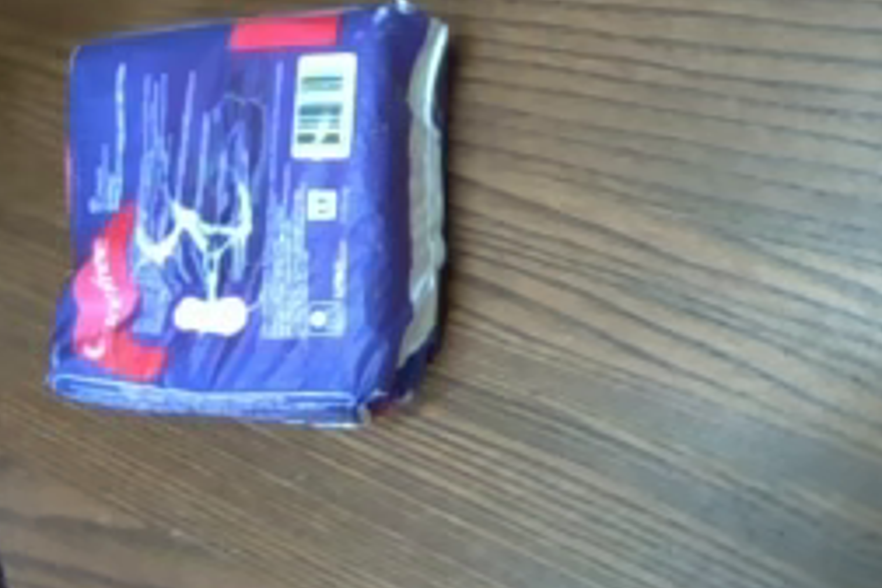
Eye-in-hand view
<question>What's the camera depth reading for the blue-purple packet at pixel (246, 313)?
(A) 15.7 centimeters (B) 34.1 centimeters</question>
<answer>(B)</answer>
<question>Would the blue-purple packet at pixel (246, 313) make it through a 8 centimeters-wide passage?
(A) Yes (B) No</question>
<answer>(B)</answer>
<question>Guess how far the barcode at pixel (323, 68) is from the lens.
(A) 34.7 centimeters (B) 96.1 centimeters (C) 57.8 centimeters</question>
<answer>(A)</answer>
